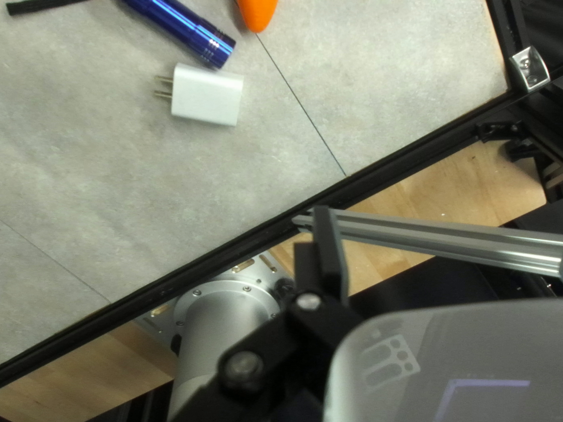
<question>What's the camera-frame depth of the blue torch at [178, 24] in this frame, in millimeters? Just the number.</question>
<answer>306</answer>
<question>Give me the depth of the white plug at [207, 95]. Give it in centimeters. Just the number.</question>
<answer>32.8</answer>
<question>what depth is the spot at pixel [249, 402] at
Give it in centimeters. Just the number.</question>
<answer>9.2</answer>
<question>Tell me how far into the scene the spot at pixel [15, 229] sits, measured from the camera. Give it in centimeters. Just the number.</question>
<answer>42.3</answer>
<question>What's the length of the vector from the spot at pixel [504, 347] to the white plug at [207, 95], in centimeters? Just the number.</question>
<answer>29.6</answer>
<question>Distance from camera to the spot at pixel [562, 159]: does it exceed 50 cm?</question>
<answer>No.</answer>
